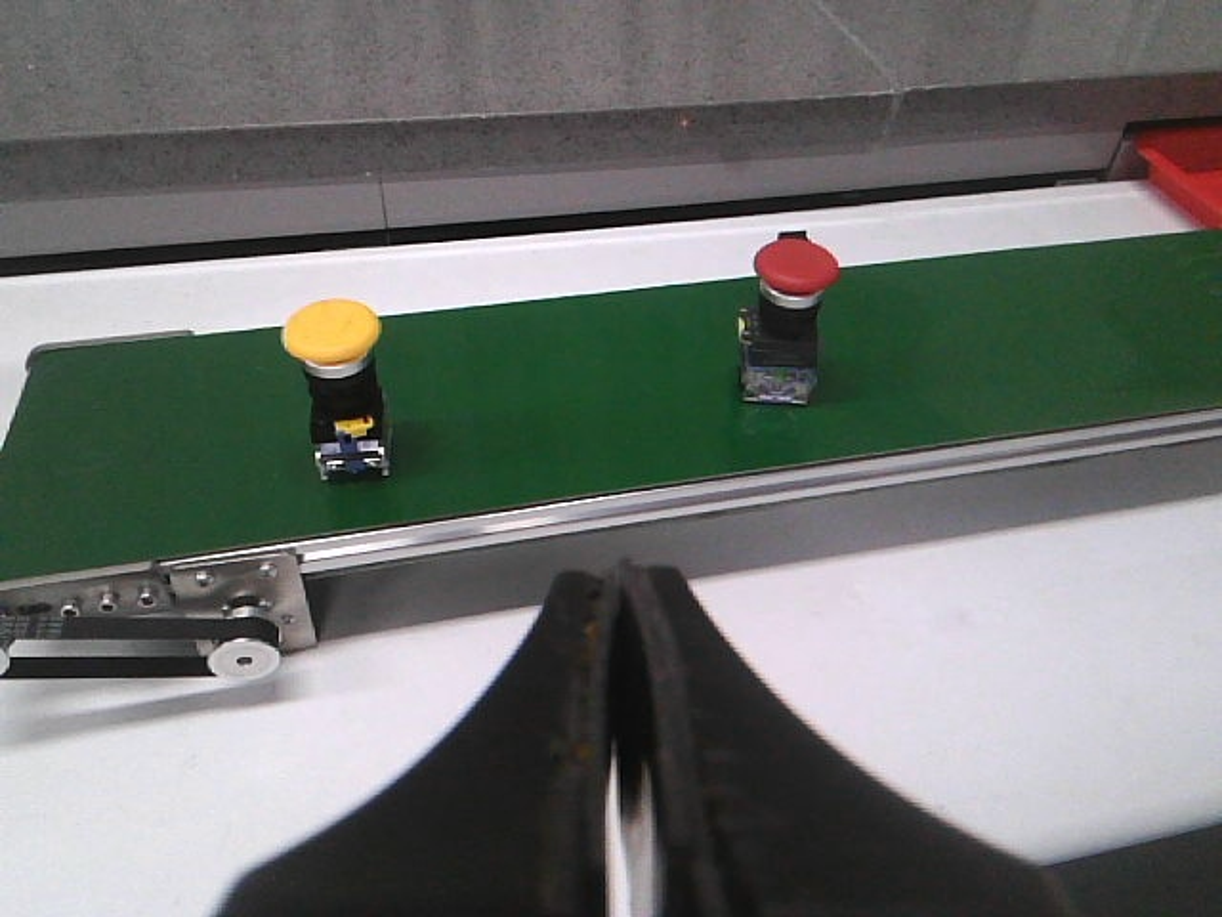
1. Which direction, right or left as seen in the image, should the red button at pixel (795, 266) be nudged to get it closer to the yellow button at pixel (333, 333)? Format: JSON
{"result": "left"}
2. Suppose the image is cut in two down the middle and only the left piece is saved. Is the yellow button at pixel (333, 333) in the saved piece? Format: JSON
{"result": "yes"}
